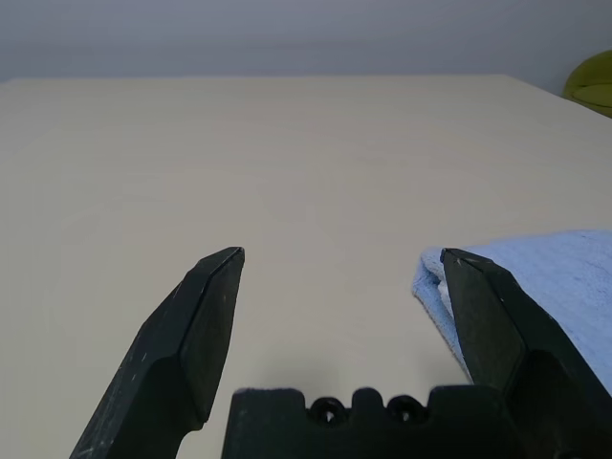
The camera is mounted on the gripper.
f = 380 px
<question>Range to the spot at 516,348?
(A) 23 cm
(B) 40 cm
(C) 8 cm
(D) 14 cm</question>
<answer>C</answer>
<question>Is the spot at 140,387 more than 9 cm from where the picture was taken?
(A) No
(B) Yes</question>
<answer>A</answer>
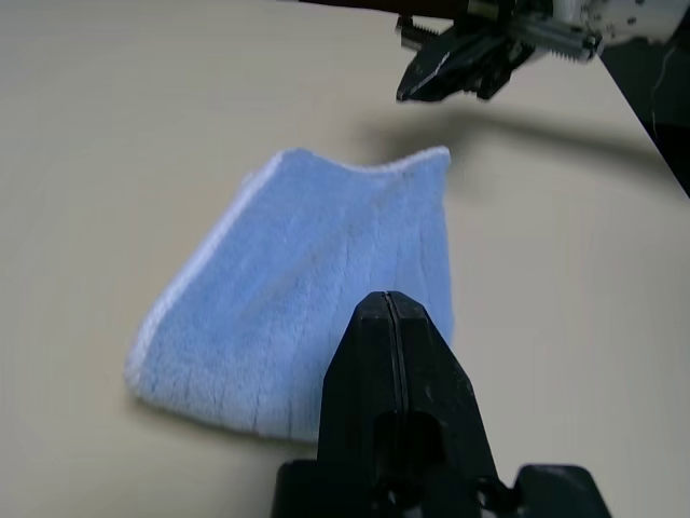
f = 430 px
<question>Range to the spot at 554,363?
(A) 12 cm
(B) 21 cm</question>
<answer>B</answer>
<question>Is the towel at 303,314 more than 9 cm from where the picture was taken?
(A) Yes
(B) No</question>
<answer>A</answer>
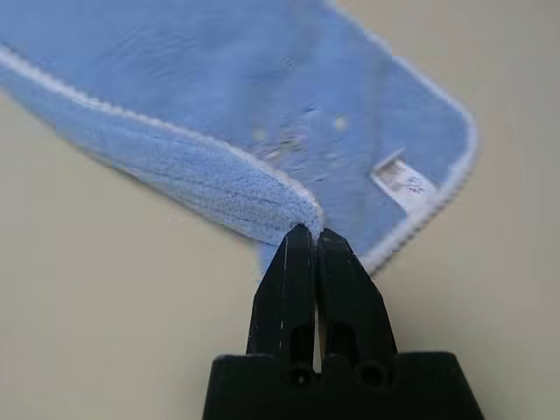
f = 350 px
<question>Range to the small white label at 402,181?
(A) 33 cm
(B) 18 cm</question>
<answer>B</answer>
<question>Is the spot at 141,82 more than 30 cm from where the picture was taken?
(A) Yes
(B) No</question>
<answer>B</answer>
